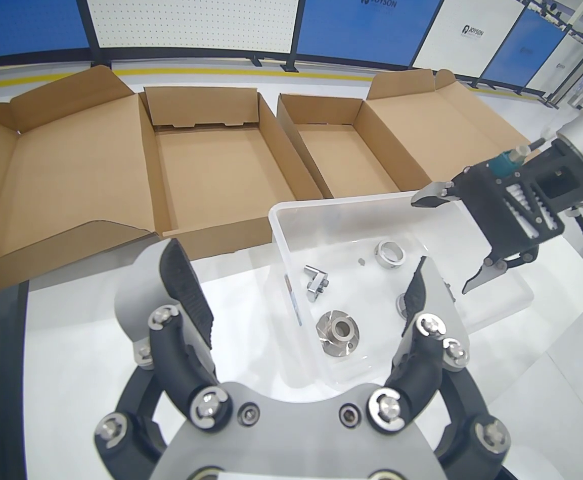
Operator: How far from the camera would you say pixel <271, 172> is in m?
Robot: 0.45
Operator: How far does the camera sit from pixel <112, 29> in m?
Robot: 1.42
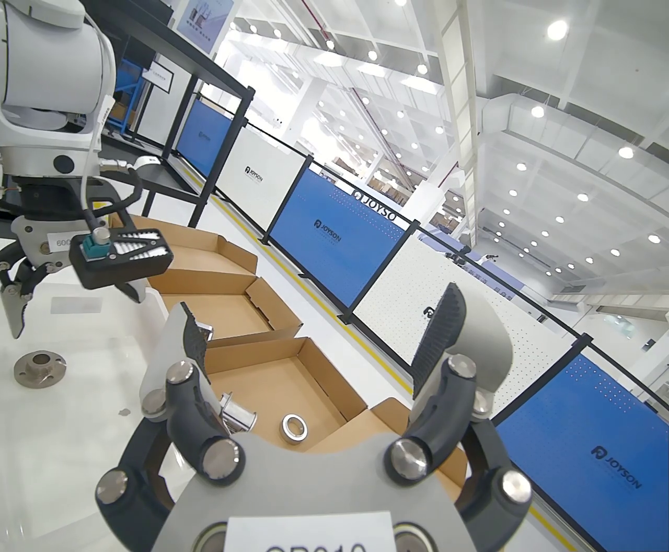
Operator: How far from the camera would you say pixel <280, 84> is in m?
Robot: 5.29
Operator: How far does the camera sit from pixel <486, 379> in m?
Robot: 0.08
